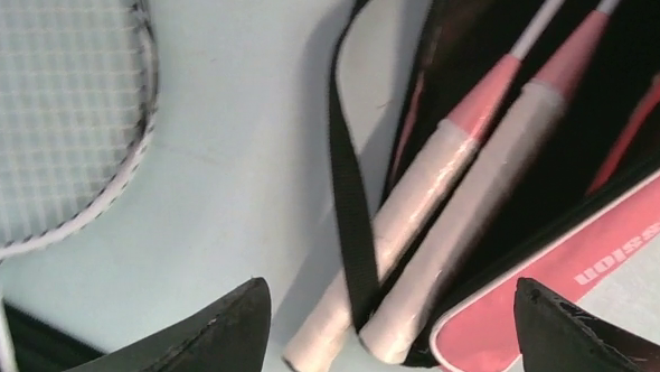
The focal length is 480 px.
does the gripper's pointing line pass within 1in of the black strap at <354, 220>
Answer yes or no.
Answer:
no
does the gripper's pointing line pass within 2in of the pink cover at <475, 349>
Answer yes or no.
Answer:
no
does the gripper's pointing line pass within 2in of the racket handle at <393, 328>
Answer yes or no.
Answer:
no
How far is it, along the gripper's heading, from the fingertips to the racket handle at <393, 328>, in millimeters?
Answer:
44mm along the approach axis.
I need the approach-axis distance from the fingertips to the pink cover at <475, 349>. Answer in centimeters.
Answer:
3.8cm in the pointing direction.
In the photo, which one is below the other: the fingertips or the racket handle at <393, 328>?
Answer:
The racket handle at <393, 328> appears below the fingertips in the photo.
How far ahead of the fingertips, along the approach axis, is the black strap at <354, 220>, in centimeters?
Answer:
About 9.5cm, forward only.
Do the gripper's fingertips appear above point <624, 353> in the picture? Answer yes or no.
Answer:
Yes.
